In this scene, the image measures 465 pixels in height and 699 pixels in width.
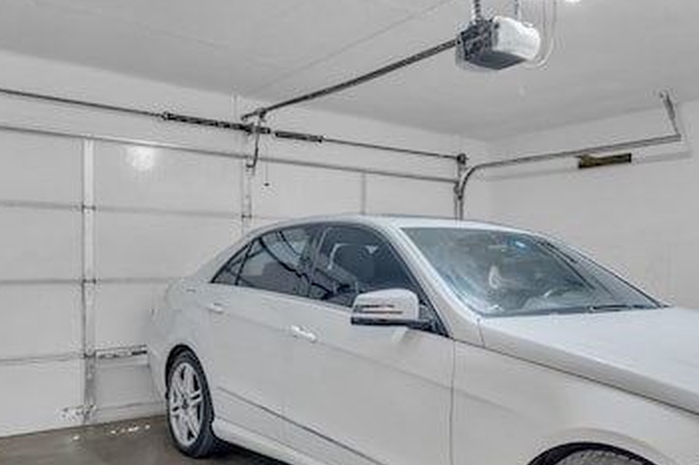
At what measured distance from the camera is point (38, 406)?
4790 millimetres

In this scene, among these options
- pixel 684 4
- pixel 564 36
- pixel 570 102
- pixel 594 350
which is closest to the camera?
pixel 594 350

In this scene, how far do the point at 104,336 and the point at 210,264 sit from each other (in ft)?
6.07

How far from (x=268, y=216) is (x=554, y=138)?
324cm

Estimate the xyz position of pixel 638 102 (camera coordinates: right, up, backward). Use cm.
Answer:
(272, 123, -548)

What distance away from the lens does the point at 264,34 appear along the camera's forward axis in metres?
4.22

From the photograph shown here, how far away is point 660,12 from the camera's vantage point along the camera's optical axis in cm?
347

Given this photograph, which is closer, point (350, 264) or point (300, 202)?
point (350, 264)

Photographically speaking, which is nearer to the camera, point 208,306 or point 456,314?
point 456,314

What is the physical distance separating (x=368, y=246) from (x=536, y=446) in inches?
47.0

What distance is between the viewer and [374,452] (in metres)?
2.20

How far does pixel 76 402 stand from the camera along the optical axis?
16.1ft

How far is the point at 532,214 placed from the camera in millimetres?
6854

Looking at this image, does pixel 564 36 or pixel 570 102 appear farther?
pixel 570 102

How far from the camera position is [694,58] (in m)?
4.22

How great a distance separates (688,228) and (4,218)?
220 inches

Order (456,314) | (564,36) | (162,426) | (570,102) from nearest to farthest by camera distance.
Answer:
1. (456,314)
2. (564,36)
3. (162,426)
4. (570,102)

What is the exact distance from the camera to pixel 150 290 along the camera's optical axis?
5315 millimetres

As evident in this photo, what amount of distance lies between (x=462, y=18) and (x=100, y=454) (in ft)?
11.5

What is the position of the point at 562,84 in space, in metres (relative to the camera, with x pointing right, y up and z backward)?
(1.80, 1.24, -5.03)

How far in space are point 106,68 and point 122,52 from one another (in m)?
0.51

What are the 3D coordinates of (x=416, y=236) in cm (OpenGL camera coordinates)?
(29, -2, -250)

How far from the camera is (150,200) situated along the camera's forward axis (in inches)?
211
